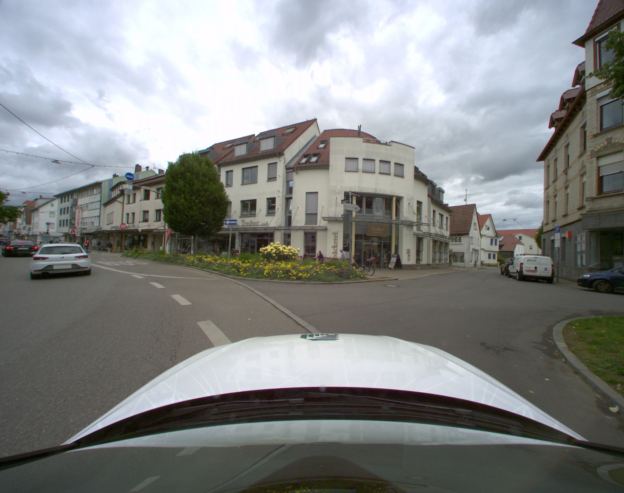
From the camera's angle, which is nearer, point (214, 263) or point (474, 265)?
point (214, 263)

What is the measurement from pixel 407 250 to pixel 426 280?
829 cm

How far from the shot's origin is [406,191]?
799 inches

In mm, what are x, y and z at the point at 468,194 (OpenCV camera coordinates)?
(24732, -8167, 38077)

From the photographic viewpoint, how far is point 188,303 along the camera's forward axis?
577cm

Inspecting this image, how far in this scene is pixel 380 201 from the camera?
2289 centimetres

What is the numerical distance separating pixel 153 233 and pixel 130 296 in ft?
96.3

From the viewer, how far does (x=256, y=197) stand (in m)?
22.3

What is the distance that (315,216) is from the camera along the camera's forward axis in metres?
19.9

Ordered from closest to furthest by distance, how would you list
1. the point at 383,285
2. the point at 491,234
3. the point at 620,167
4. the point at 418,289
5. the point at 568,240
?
the point at 418,289 → the point at 383,285 → the point at 620,167 → the point at 568,240 → the point at 491,234

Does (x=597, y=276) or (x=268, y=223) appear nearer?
(x=597, y=276)

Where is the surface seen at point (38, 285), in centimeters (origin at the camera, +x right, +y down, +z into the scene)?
(-961, 138, 809)

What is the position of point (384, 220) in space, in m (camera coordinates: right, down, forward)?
(5.26, -1.89, 18.03)

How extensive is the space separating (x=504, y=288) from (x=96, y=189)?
58147 mm

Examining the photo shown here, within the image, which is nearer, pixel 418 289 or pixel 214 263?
pixel 418 289

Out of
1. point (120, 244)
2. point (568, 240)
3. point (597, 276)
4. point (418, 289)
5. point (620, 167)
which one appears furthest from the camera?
point (120, 244)

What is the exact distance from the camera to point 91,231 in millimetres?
39413

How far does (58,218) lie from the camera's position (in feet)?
175

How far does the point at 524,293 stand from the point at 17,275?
21.3 meters

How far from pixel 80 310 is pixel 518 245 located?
244 ft

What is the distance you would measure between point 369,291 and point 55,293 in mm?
9603

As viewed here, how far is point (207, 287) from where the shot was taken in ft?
26.1

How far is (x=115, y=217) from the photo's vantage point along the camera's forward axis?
113 feet
